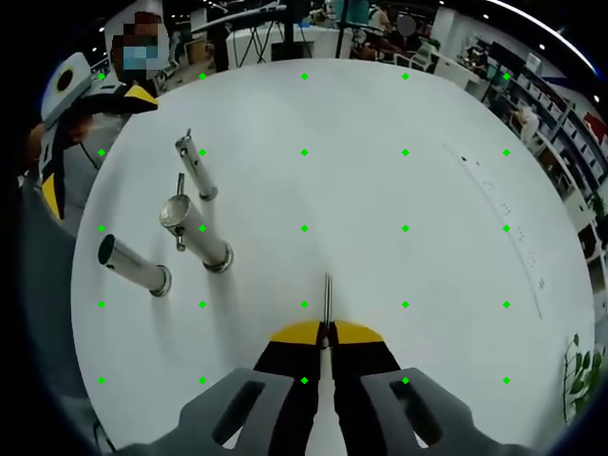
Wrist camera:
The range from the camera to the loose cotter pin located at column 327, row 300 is 129 mm.
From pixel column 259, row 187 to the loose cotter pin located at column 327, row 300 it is 110 mm.
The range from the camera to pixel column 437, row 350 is 112 mm.
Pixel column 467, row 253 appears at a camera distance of 152 mm.
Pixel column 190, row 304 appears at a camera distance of 118 mm.
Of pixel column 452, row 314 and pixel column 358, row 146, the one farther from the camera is pixel column 358, row 146.
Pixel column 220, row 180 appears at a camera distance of 172 mm.
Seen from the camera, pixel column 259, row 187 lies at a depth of 170 mm.
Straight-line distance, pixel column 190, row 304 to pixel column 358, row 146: 220 mm.
